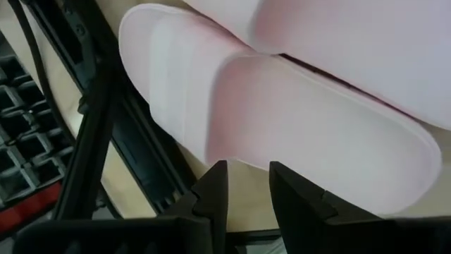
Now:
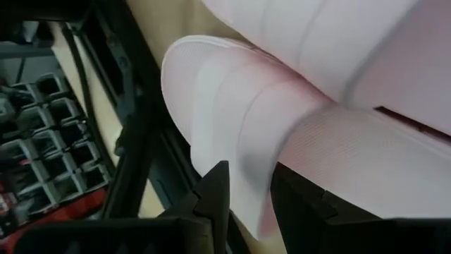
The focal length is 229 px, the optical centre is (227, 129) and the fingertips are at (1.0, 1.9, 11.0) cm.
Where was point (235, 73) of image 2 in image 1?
[181, 33]
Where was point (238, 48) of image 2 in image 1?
[183, 13]
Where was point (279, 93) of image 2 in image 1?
[212, 45]
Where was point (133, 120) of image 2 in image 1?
[94, 82]
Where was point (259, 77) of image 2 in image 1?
[199, 35]
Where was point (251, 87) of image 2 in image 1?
[194, 43]
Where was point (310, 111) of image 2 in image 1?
[232, 53]
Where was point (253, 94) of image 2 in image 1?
[194, 48]
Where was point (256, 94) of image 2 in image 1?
[197, 48]
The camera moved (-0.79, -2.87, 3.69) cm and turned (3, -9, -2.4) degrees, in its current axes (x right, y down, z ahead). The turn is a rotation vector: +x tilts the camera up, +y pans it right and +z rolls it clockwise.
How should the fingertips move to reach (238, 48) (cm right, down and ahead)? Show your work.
Match in image 1: (183, 13)
Lens distortion: small
With the camera's turn undone = (183, 13) rotated by (-3, 9, 2.4) degrees = (225, 28)
Shift in y = 28 - 48 = -20 px
Pixels from centre = 28 - 129 = -101 px
Depth = (focal length * move down - pixels from centre * move ahead) / shift = (229 * (-2.87) - (-101) * 3.69) / (-20) = (-657.23 - (-372.69)) / (-20) = -284.54 / (-20) = 14.2 cm
Right of the camera = (x - centre x) * depth / focal length = (238 - 227) * 14.2 / 229 = 0.7 cm
Down from the camera = (y - centre y) * depth / focal length = (48 - 129) * 14.2 / 229 = -5.0 cm
From the fingertips = (right, down, depth) - fingertips = (0.7, -5.0, 14.2) - (1.0, 1.9, 11.0) = (-0.3, -6.9, 3.2) cm
Would the fingertips close on that exact spot? no
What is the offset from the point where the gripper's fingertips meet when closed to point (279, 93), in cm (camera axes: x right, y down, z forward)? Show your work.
Match in image 1: (212, 45)
Lens distortion: small
With the camera's turn undone = (212, 45) rotated by (-3, 9, 2.4) degrees = (251, 58)
Shift in y = 58 - 93 = -35 px
Pixels from centre = 58 - 129 = -71 px
Depth = (focal length * move down - pixels from centre * move ahead) / shift = (229 * (-2.87) - (-71) * 3.69) / (-35) = (-657.23 - (-261.99)) / (-35) = -395.24 / (-35) = 11.3 cm
Right of the camera = (x - centre x) * depth / focal length = (279 - 227) * 11.3 / 229 = 2.6 cm
Down from the camera = (y - centre y) * depth / focal length = (93 - 129) * 11.3 / 229 = -1.8 cm
From the fingertips = (right, down, depth) - fingertips = (2.6, -1.8, 11.3) - (1.0, 1.9, 11.0) = (1.6, -3.7, 0.3) cm
Would the fingertips close on that exact spot? no
